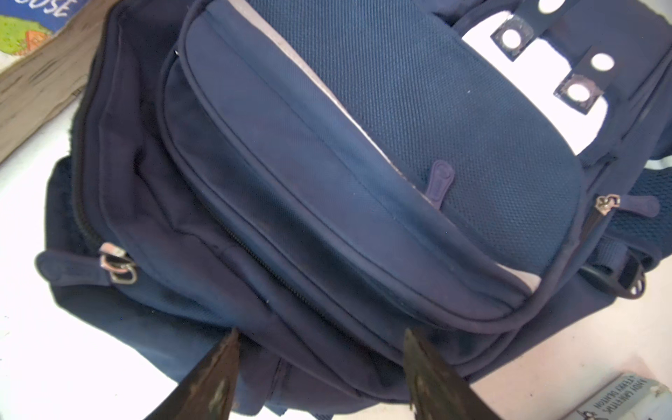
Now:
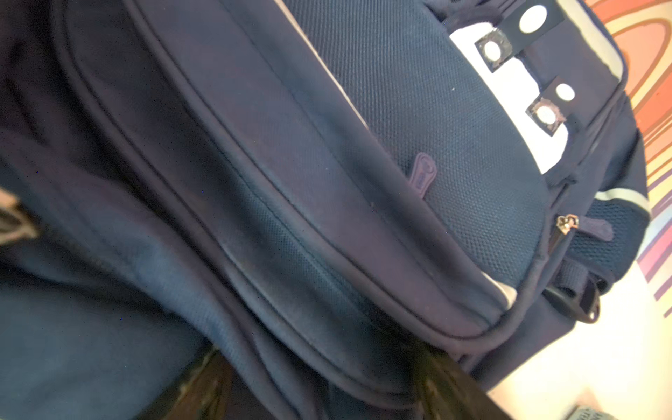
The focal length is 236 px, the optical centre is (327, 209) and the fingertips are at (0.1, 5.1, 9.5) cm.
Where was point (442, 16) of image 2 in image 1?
[453, 18]
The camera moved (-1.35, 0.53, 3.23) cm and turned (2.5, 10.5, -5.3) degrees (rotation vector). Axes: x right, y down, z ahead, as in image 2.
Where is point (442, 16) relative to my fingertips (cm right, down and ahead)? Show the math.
In image 1: (453, 18)
Lens distortion: small
Without the rotation = (453, 18) rotated by (-2.5, -10.5, 5.3) degrees = (413, 58)
Disparity in y = 58 - 16 = 42 px
Pixels from centre = 58 - 209 = -151 px
Depth = (focal length · move down - pixels from centre · move ahead) / disparity = (236 · 0.53 - (-151) · 3.23) / 42 = (125.08 - (-487.73)) / 42 = 612.81 / 42 = 14.6 cm
Right of the camera ≈ 7.2 cm
Down from the camera ≈ -11.2 cm
From the fingertips = (right, down, depth) - fingertips = (7.2, -11.2, 14.6) - (0.1, 5.1, 9.5) = (7.1, -16.3, 5.1) cm
Between the fingers? no
